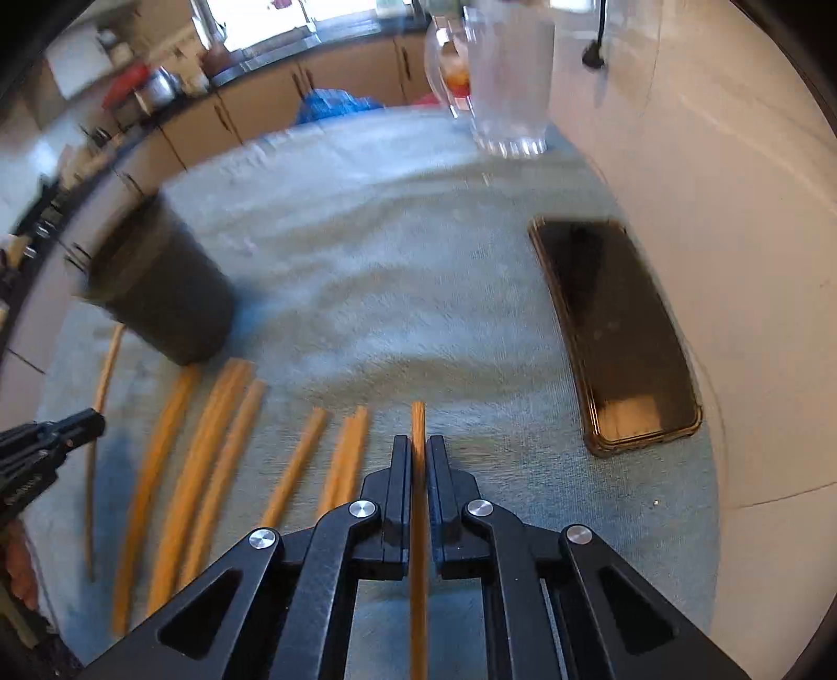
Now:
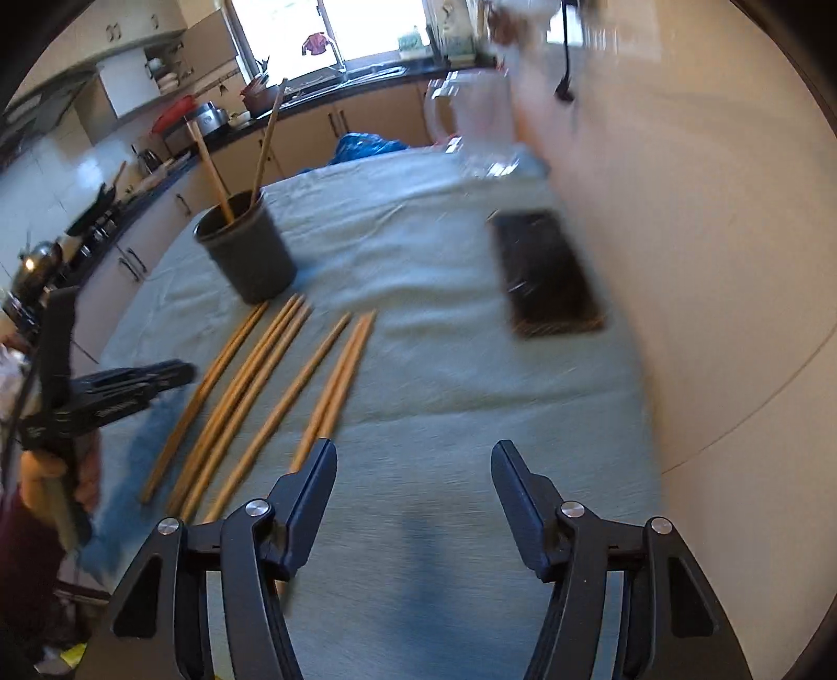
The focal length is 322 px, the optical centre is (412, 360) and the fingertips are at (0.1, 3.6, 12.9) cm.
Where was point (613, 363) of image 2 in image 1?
[703, 485]
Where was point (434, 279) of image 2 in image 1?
[457, 343]
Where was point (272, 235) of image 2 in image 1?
[192, 260]
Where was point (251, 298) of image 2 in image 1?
[175, 358]
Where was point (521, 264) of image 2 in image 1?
[591, 318]
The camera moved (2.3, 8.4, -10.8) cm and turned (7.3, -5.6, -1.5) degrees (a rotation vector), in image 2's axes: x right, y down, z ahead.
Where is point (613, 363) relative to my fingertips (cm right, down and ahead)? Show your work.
Same point in image 1: (703, 485)
Lens distortion: too large to triangulate
Depth ≈ 19.7 cm
Right of the camera ≈ 14.4 cm
Down from the camera ≈ 0.2 cm
Offset = (right, down, depth) − fingertips = (14.4, 0.2, 19.7) − (0.1, 3.6, 12.9) = (14.3, -3.4, 6.8) cm
Would the fingertips close on that exact spot? no
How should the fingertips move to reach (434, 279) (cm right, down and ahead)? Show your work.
Same point in image 1: (457, 343)
Lens distortion: small
Without the rotation = (457, 343) rotated by (-7.3, 5.6, 1.5) degrees = (490, 386)
Shift in y = 386 − 279 = 107 px
Pixels from centre = 386 − 360 = 26 px
Depth = (focal length × move down − pixels from centre × move ahead) ÷ shift = (322 × 8.4 − 26 × (-10.8)) ÷ 107 = (2704.8 − (-280.8)) ÷ 107 = 2985.6 ÷ 107 = 27.9 cm
Right of the camera ≈ 2.0 cm
Down from the camera ≈ -7.2 cm
Offset = (right, down, depth) − fingertips = (2.0, -7.2, 27.9) − (0.1, 3.6, 12.9) = (1.9, -10.8, 15.0) cm
Would the fingertips close on that exact spot? no
